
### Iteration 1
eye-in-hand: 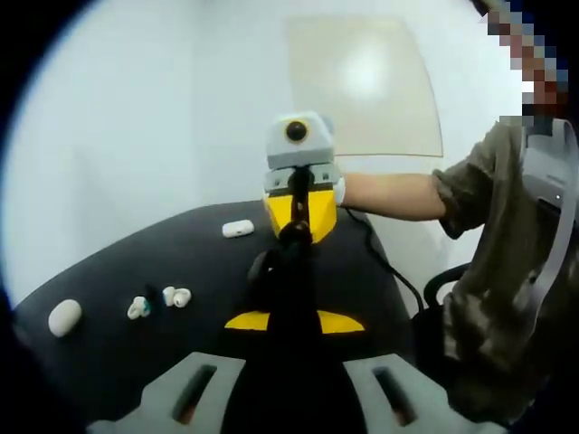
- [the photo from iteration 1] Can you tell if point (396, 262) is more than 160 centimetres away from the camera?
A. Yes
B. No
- B
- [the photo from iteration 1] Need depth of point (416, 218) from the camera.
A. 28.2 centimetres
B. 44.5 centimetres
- A

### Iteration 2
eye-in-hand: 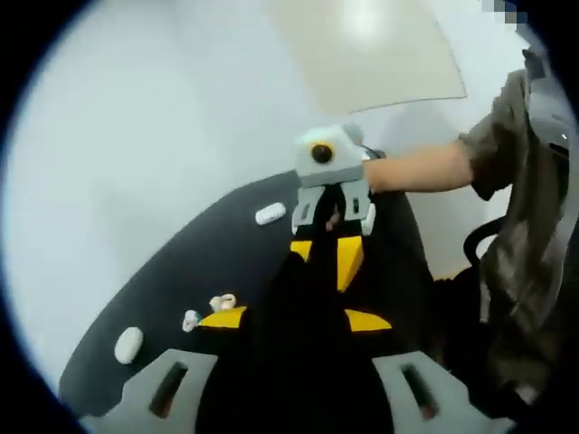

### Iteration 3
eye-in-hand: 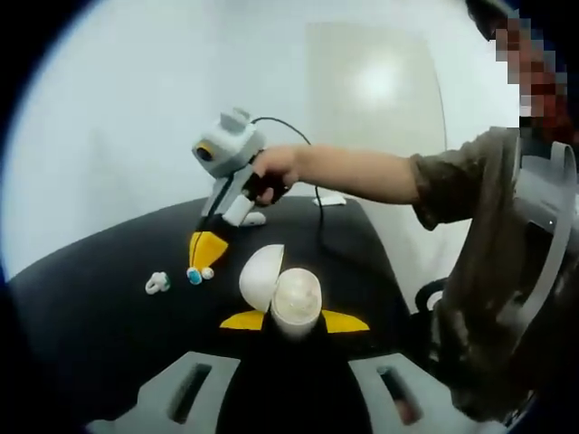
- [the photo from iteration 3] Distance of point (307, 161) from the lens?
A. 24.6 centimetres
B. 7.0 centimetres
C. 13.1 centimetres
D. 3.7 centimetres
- A
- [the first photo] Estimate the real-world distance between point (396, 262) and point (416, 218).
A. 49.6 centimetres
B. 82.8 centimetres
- A
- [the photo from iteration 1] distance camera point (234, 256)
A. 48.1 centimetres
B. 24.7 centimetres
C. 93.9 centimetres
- B
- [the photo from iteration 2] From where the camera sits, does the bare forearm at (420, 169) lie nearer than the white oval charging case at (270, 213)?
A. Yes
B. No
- A
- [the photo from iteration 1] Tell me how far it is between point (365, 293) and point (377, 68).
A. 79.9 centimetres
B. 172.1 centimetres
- A
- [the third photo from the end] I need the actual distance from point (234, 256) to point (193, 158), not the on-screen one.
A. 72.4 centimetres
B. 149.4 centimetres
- A
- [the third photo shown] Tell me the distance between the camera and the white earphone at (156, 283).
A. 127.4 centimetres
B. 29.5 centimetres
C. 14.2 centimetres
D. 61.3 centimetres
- C
